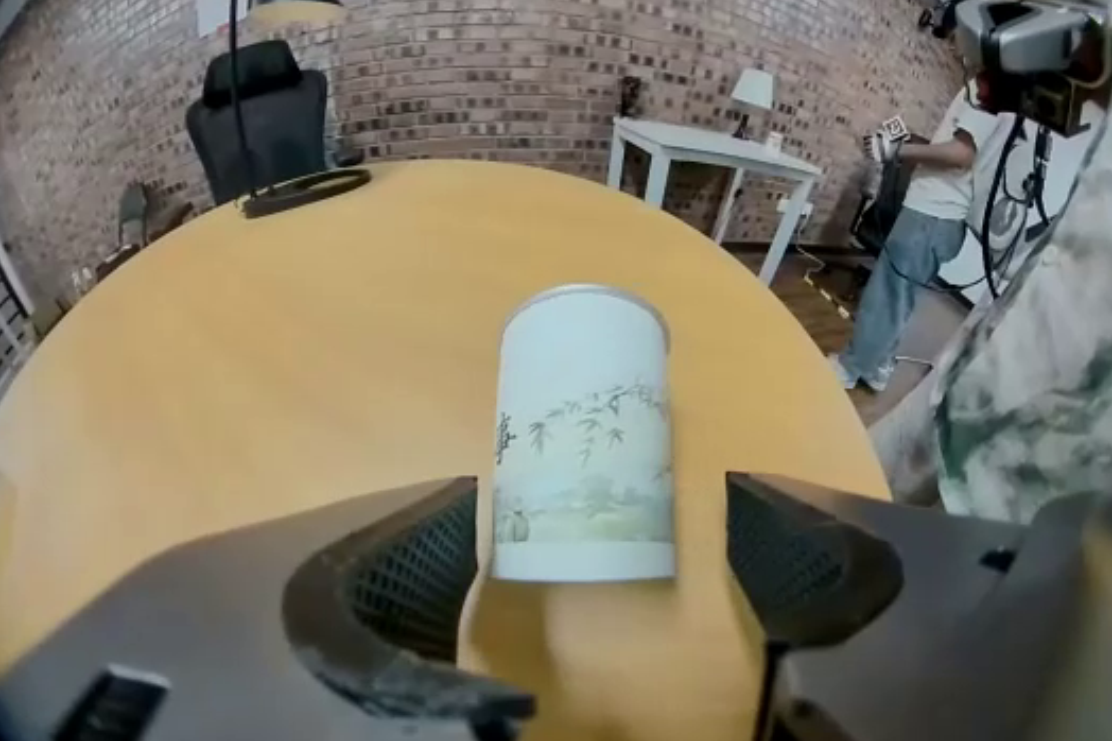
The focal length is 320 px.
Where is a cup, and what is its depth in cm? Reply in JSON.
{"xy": [582, 432], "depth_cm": 8.9}
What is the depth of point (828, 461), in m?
0.14
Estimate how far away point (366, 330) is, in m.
0.18
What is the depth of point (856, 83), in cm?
143.1
